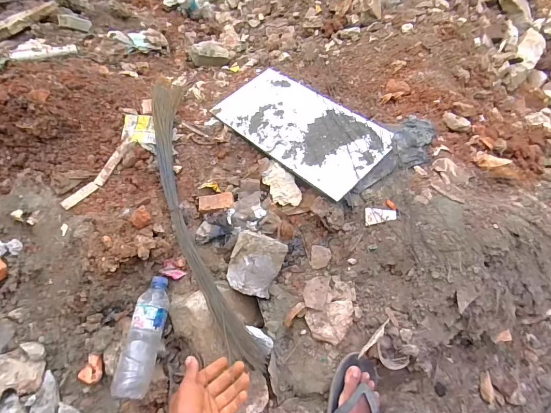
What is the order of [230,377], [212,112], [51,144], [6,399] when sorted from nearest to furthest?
1. [230,377]
2. [6,399]
3. [51,144]
4. [212,112]

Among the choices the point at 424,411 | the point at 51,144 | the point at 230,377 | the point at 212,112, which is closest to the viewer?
the point at 230,377

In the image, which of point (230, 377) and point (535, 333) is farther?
point (535, 333)

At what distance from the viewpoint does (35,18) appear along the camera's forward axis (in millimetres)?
1438

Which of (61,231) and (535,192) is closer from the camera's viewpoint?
(61,231)

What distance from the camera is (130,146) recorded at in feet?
3.14

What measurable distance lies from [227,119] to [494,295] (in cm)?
79.8

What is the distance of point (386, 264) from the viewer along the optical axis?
31.39 inches

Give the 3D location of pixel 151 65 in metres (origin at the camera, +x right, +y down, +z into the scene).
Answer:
(-0.461, -0.524, 1.335)

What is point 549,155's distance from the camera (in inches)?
51.98

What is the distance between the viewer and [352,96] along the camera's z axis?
1078 millimetres

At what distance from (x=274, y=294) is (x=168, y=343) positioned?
0.25m

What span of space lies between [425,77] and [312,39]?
0.50 m

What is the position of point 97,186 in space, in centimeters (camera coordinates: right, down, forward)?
(-44.6, -5.2, 91.5)

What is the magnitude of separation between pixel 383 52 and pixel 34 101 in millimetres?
1048

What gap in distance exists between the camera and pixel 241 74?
131.6 centimetres

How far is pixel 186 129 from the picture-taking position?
103.4 centimetres

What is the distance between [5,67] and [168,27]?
2.662 feet

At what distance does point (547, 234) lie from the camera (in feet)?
2.63

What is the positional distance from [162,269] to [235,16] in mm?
1424

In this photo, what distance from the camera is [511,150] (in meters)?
1.01

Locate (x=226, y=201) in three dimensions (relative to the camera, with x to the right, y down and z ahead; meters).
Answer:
(-0.124, -0.015, 0.920)

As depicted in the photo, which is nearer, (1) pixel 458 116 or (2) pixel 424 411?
(2) pixel 424 411
